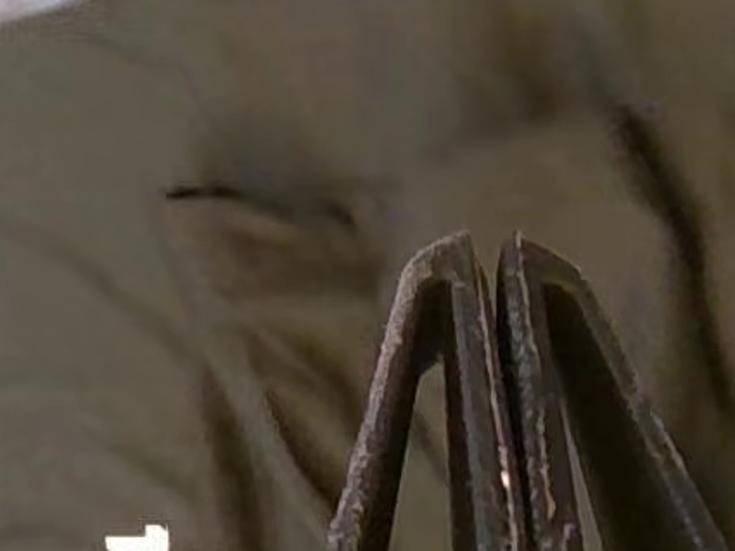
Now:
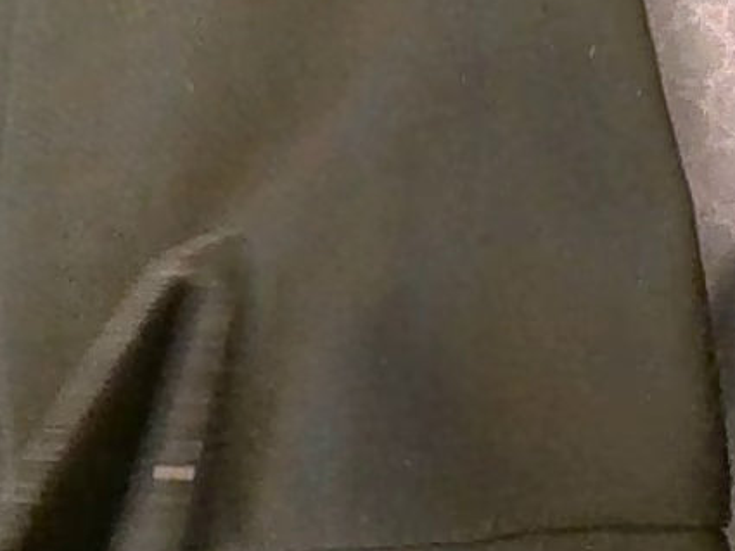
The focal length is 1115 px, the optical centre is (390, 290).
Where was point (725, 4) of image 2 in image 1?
out of view
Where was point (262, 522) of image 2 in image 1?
out of view
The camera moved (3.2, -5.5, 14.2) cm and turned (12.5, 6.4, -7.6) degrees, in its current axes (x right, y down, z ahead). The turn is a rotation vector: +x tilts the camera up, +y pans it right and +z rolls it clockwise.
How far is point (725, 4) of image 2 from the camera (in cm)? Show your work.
Match in image 1: out of view, so can't triangulate
Depth: about 13.1 cm
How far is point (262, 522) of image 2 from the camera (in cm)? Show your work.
Match in image 1: out of view, so can't triangulate
Depth: about 13.3 cm
